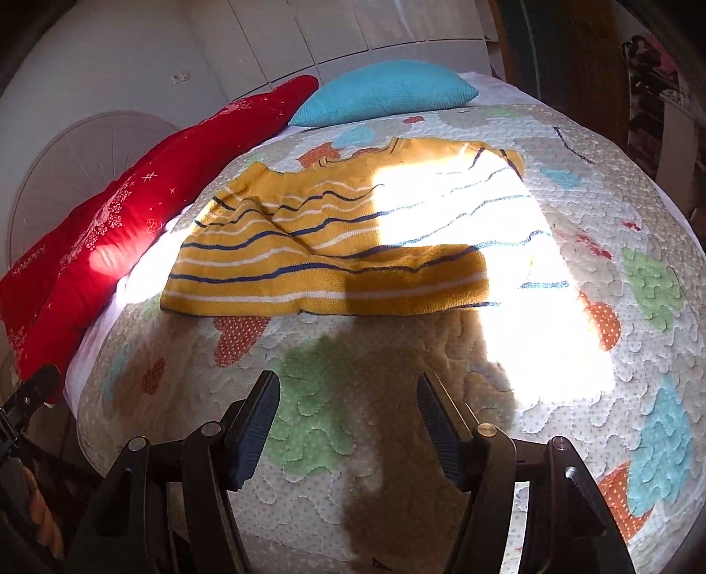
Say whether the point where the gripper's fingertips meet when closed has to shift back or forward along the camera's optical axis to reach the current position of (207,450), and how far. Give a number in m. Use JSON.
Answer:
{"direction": "back", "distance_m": 0.066}

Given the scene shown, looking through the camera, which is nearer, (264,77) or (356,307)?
(356,307)

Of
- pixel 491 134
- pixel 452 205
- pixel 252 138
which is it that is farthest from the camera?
pixel 252 138

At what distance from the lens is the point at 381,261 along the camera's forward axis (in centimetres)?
20.4

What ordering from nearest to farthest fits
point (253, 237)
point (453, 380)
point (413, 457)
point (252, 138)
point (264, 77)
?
point (413, 457) < point (453, 380) < point (253, 237) < point (252, 138) < point (264, 77)

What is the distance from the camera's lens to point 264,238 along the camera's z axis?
23.1 cm

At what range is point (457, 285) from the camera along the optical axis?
15.9 cm

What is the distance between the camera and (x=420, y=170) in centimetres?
24.9

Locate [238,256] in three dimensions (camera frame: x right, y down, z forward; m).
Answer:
(-0.109, -0.048, 0.251)

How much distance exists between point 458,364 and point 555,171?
28.6cm

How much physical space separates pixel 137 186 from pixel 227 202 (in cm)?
36.9

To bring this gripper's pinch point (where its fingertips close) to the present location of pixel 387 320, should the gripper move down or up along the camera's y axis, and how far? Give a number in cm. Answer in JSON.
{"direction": "up", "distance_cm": 2.5}

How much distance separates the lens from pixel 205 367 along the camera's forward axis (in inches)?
8.62

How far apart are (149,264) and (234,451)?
544 mm

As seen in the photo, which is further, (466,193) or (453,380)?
(466,193)

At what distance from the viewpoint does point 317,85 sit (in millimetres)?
992

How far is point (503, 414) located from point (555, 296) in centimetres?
9.4

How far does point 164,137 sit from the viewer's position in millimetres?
1213

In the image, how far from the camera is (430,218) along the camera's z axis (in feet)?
0.696

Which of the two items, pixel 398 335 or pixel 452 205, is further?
pixel 452 205

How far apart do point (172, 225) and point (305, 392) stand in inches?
22.26

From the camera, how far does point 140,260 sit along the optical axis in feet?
1.586

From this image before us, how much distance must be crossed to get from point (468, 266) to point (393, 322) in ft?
0.211

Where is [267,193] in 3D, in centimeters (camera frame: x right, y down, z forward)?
(-10.4, -14.2, 31.7)

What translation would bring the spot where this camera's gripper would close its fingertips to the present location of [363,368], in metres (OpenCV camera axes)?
(0.009, 0.005, 0.044)

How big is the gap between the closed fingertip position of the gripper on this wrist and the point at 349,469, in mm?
58

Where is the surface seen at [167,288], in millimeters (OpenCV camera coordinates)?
(-220, -19, 276)
